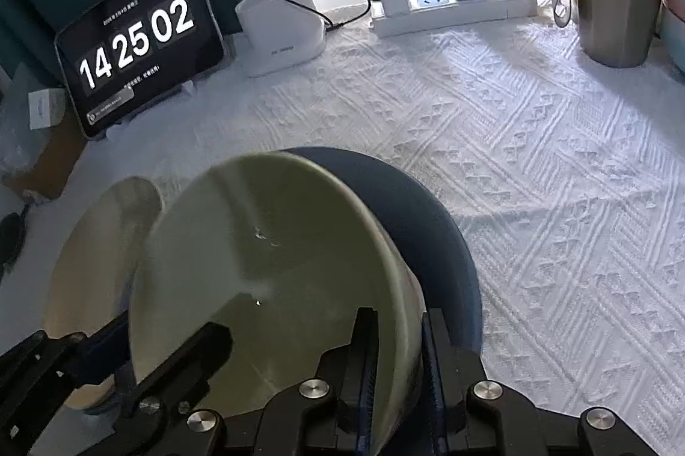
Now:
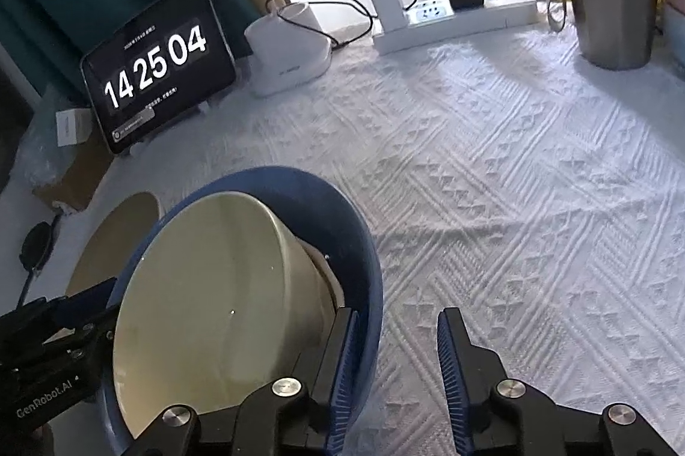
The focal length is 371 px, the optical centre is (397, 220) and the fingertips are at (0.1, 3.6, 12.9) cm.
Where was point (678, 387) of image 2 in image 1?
out of view
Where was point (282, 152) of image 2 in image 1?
[285, 134]
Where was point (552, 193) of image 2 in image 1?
[571, 182]
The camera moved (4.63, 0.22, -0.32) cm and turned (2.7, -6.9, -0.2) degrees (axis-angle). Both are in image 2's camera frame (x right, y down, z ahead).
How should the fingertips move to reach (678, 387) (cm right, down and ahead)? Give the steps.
Same point in image 1: out of view, so can't triangulate
Depth ≈ 12.8 cm
Right of the camera ≈ 13.7 cm
Down from the camera ≈ 8.2 cm
From the fingertips = (right, down, depth) - fingertips = (13.7, 8.2, 12.8) - (0.1, 3.6, 12.9) = (13.6, 4.6, -0.1) cm
If I closed now, would that point be between the fingertips? no
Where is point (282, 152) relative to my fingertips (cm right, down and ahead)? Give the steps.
Same point in image 1: (285, 134)
Lens distortion: small
Corrected for the turn = (285, 134) rotated by (-2.7, 6.9, 0.2) degrees = (333, 154)
Shift in x = 333 - 282 = 51 px
Pixels from centre = 333 - 397 = -64 px
Depth = (focal length * move right - pixels from centre * move ahead) / shift = (371 * 4.63 - (-64) * (-0.32)) / 51 = (1717.73 - 20.48) / 51 = 1697.25 / 51 = 33.3 cm
Right of the camera ≈ -10.8 cm
Down from the camera ≈ -6.4 cm
From the fingertips = (right, down, depth) - fingertips = (-10.8, -6.4, 33.3) - (0.1, 3.6, 12.9) = (-10.9, -10.0, 20.4) cm
If I closed now, would that point be between the fingertips? no
